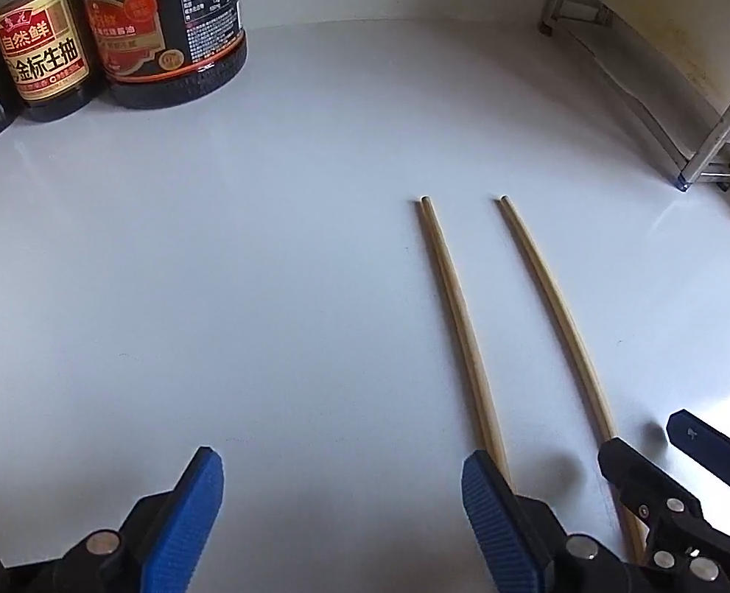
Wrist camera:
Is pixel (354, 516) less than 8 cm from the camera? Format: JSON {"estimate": false}
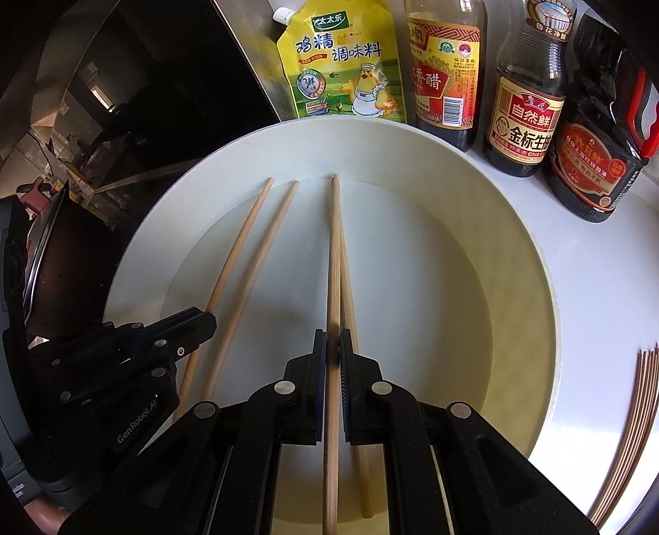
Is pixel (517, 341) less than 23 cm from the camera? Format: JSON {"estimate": true}
